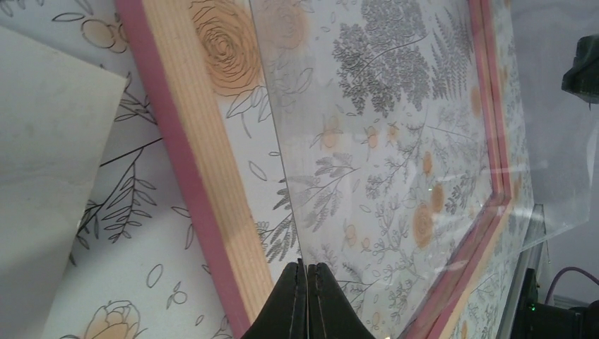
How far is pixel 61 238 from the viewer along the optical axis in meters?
0.088

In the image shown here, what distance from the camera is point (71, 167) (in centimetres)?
8.8

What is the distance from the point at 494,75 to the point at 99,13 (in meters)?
0.476

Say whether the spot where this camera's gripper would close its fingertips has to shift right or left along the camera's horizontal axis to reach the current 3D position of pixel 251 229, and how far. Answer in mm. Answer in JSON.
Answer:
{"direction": "left", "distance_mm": 21}

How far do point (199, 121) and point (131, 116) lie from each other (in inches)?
0.99

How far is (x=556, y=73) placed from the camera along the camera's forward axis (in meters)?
0.580

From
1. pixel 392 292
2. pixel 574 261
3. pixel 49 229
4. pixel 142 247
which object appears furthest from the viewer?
pixel 574 261

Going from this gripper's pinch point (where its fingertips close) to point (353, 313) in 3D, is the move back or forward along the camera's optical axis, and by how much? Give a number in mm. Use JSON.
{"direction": "back", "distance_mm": 34}

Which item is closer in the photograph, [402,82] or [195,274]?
[195,274]

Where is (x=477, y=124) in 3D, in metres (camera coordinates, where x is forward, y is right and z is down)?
(0.387, 0.225, -0.056)

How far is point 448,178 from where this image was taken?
0.312 metres

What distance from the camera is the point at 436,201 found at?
0.949 feet

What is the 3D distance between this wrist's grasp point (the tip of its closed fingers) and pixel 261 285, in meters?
0.034

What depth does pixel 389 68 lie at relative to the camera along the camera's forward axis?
23.5 cm

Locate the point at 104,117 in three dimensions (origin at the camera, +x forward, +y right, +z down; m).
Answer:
(0.093, -0.060, -0.016)

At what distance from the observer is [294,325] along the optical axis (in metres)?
0.062

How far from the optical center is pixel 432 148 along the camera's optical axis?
11.33 inches

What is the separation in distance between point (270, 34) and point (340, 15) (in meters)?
0.065

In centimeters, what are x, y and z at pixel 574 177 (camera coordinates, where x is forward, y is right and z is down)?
(64.7, 58.6, 1.9)

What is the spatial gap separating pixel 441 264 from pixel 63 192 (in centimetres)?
30.5

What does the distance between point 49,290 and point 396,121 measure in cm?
22.4

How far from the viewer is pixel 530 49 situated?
573 mm

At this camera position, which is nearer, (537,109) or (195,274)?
(195,274)

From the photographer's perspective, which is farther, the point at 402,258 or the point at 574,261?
the point at 574,261

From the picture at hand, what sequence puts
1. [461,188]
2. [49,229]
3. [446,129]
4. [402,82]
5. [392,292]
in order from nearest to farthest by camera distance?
1. [49,229]
2. [392,292]
3. [402,82]
4. [446,129]
5. [461,188]

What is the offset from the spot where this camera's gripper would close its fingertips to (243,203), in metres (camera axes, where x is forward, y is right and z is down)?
(0.020, -0.023, -0.021)

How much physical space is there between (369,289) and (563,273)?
80.8 centimetres
